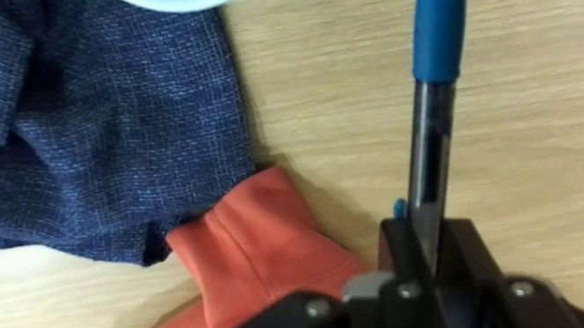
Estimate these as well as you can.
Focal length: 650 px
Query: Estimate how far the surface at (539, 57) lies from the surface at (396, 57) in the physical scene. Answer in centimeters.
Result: 7.4 centimeters
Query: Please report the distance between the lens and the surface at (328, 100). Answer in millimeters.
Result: 368 millimeters
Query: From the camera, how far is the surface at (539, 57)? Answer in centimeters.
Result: 34.1 centimeters
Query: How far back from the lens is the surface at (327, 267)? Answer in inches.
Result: 14.9 inches
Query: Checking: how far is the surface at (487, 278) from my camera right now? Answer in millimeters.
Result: 134 millimeters
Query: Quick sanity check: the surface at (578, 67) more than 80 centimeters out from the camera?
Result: No
